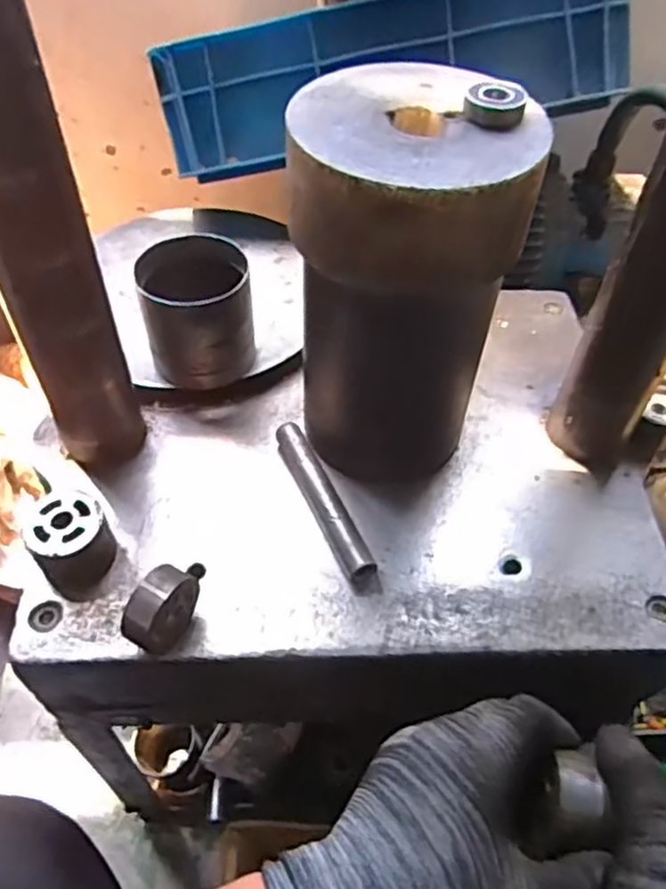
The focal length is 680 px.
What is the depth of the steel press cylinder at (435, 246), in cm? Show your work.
Endpoints: (416, 61), (416, 479)
Real size ≈ 29.0 cm
Size in the image = 479 − 61 = 418 px
Depth = focal length × real size ÷ size in the image = 680 × 29.0 ÷ 418 = 47.2 cm
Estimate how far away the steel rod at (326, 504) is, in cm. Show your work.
Endpoints: (280, 425), (367, 582)
Real size ≈ 13.5 cm
Size in the image = √((367 − 280)² + (582 − 425)²) = 179 px
Depth = focal length × real size ÷ size in the image = 680 × 13.5 ÷ 179 = 51.3 cm
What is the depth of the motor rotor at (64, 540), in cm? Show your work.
Endpoints: (40, 500), (98, 587)
Real size ≈ 7.1 cm
Size in the image = √((98 − 40)² + (587 − 500)²) = 105 px
Depth = focal length × real size ÷ size in the image = 680 × 7.1 ÷ 105 = 46.0 cm
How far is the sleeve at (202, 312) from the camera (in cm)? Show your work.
Endpoints: (194, 234), (194, 391)
Real size ≈ 12.9 cm
Size in the image = 391 − 234 = 157 px
Depth = focal length × real size ÷ size in the image = 680 × 12.9 ÷ 157 = 55.9 cm
